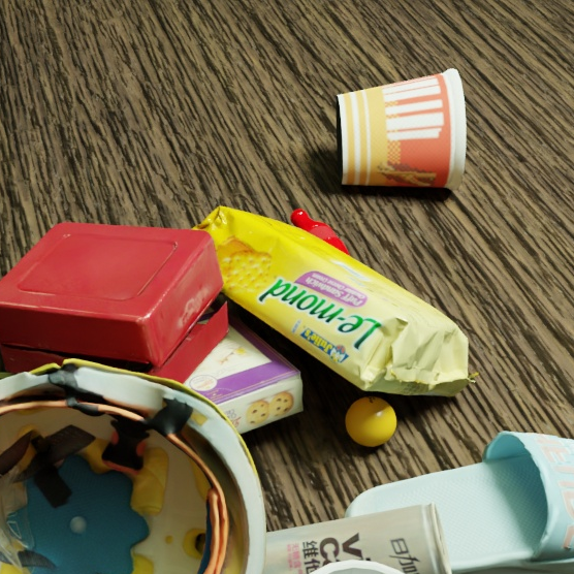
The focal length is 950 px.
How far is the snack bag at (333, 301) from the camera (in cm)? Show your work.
Edges: (196, 227), (463, 389)
True span ≈ 26.2 cm
Span in pixels = √((463 - 196)² + (389 - 227)²) = 312 px
Distance from the camera = focal length × true span / span in pixels = 950 × 26.2 / 312 = 79.8 cm
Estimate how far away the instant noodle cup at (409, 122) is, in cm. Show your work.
Edges: (338, 128), (466, 128)
True span ≈ 13.6 cm
Span in pixels = 466 - 338 = 128 px
Distance from the camera = focal length × true span / span in pixels = 950 × 13.6 / 128 = 100.9 cm
